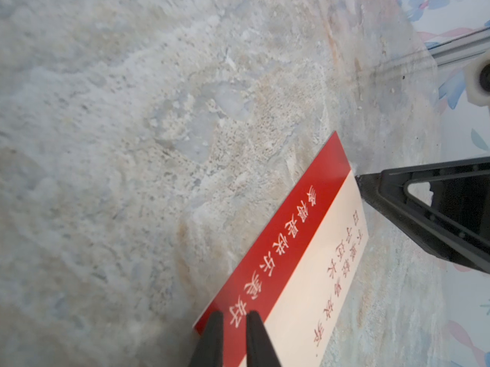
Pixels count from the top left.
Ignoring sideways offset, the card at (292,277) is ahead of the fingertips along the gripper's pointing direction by 3.8 cm.
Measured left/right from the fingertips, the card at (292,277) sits 3.1 cm to the right.
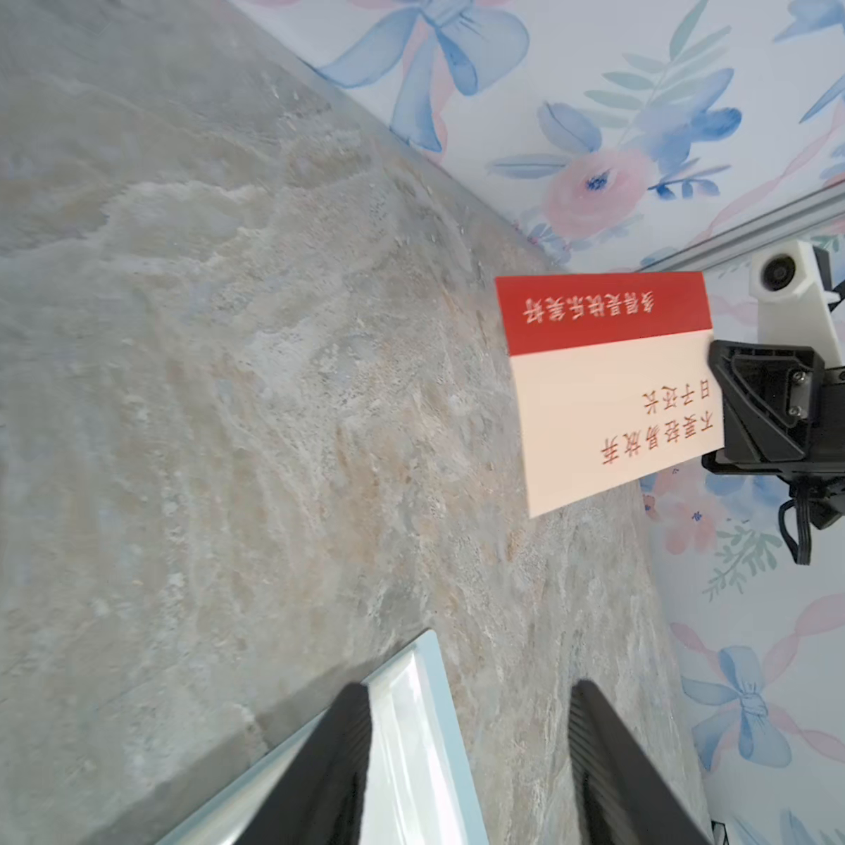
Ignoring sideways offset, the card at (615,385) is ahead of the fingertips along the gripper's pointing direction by 14.2 cm.
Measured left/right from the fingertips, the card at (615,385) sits 6.7 cm to the right.
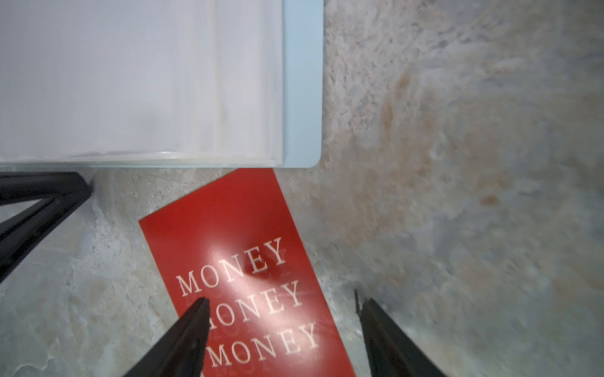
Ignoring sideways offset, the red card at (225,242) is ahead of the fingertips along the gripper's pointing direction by 3.2 cm.
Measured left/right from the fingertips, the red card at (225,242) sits 3.7 cm to the left.
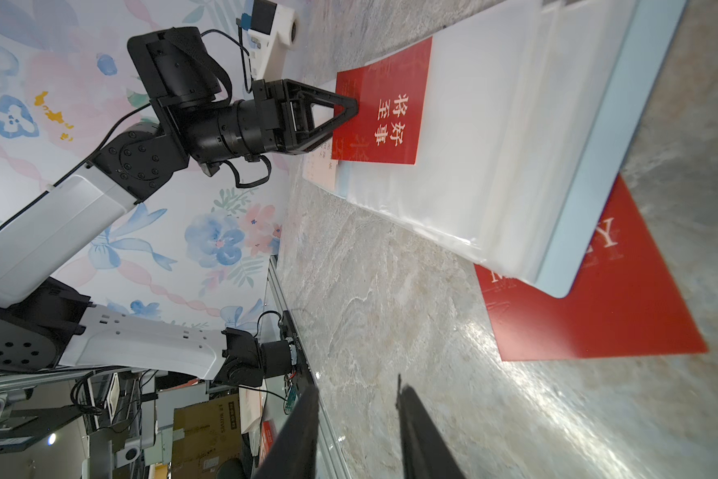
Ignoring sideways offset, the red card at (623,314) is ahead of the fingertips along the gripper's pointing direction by 4.3 cm.
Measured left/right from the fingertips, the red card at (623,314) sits 12.6 cm to the right.
